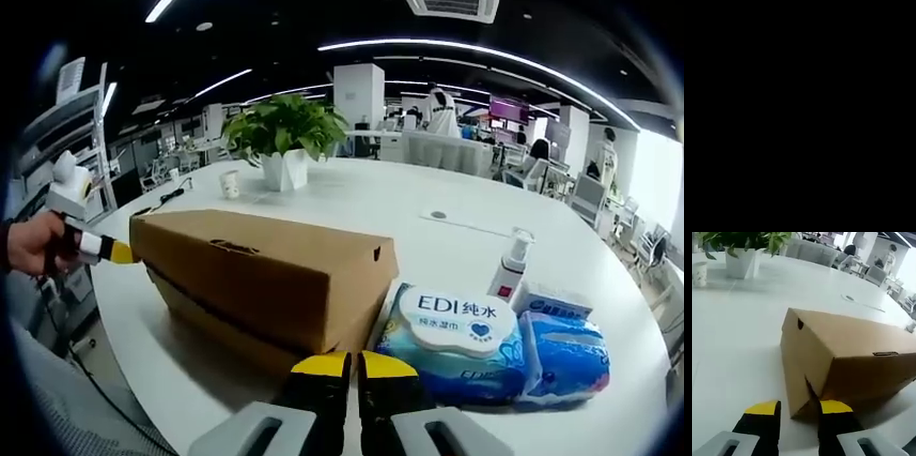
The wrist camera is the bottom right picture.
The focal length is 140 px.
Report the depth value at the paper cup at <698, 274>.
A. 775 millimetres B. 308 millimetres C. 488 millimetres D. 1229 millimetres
B.
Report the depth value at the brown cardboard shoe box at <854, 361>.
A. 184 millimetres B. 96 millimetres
B.
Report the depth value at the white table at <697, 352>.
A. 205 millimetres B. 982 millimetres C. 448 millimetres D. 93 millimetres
A.
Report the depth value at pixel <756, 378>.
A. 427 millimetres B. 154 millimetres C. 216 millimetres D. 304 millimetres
C.
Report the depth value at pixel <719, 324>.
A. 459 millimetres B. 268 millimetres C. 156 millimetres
B.
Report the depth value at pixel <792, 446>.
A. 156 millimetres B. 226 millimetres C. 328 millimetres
A.
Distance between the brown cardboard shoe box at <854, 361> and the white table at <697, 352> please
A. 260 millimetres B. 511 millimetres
A.
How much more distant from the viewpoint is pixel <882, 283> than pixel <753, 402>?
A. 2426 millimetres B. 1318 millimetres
A.
